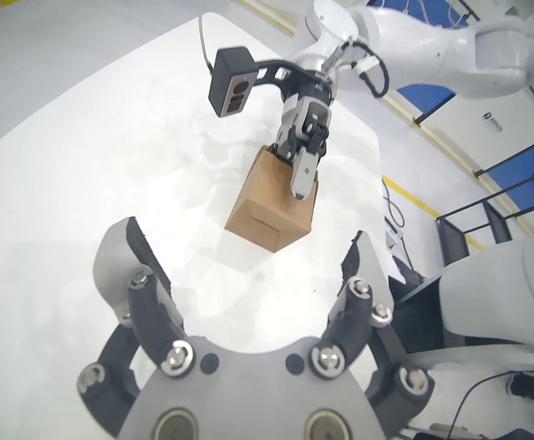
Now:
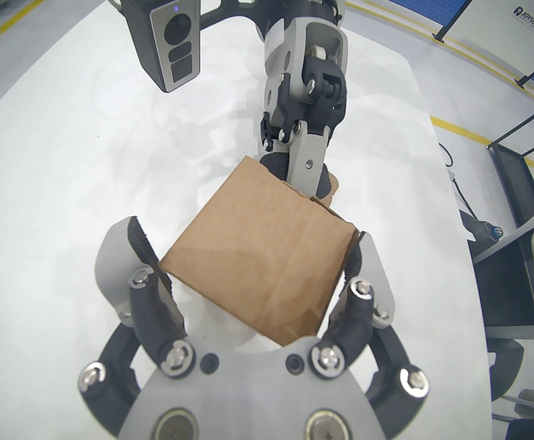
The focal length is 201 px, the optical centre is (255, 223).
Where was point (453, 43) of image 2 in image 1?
[428, 130]
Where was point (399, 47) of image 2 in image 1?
[382, 122]
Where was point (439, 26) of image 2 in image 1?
[420, 112]
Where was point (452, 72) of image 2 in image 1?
[420, 152]
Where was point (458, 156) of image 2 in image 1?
[410, 220]
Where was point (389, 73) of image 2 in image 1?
[358, 144]
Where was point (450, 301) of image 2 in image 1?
hidden
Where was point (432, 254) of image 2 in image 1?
hidden
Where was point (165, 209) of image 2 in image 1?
[188, 191]
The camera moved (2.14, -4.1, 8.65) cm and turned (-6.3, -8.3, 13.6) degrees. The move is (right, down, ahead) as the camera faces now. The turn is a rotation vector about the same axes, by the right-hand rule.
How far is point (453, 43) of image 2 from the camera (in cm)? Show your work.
Same point in image 1: (428, 130)
Lens distortion: too large to triangulate
Estimated depth ~ 202.4 cm
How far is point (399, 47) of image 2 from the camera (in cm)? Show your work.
Same point in image 1: (382, 122)
Lens distortion: too large to triangulate
Estimated depth ~ 175.3 cm
